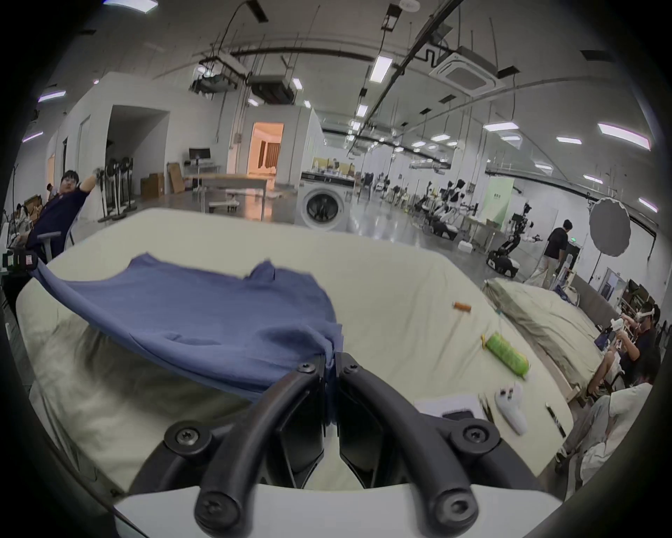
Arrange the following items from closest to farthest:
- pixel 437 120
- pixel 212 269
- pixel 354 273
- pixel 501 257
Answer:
pixel 212 269 < pixel 354 273 < pixel 501 257 < pixel 437 120

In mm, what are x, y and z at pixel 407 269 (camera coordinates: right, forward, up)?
(293, 787, 2)

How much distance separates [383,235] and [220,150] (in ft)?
18.999

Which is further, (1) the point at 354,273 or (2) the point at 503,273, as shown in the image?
(2) the point at 503,273

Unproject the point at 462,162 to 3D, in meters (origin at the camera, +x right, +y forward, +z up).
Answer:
(4.266, 5.183, 3.602)

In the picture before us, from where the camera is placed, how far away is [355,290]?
0.580 m

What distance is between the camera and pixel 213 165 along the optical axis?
4904 mm

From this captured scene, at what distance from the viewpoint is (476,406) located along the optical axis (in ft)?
0.887

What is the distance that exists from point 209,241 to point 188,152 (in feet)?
19.888

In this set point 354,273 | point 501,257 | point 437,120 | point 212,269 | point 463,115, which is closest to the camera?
point 212,269

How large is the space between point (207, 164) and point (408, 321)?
676.2cm

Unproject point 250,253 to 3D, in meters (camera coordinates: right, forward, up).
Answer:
(-0.305, 0.660, 0.059)

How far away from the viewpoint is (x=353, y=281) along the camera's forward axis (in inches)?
24.57

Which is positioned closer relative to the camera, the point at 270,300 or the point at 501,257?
the point at 270,300

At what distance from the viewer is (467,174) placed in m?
5.307

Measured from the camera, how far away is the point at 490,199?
4.055 meters

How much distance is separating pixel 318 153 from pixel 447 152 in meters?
5.399

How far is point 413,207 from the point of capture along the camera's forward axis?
714.5 centimetres

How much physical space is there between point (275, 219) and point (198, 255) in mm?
2677

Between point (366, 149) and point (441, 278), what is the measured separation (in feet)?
25.154

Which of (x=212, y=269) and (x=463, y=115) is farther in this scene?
(x=463, y=115)

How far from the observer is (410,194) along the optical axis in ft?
23.281

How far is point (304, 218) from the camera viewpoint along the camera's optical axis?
2.109 metres
